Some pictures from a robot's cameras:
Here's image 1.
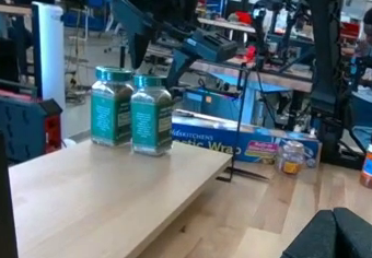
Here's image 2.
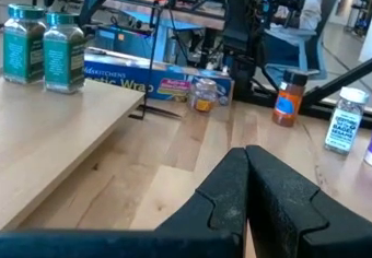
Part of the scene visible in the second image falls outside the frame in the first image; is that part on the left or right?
Right

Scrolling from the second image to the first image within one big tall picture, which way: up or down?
Up

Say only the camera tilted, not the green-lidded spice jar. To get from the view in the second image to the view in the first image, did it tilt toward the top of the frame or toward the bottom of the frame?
Toward the top of the frame

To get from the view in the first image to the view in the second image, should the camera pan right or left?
Right

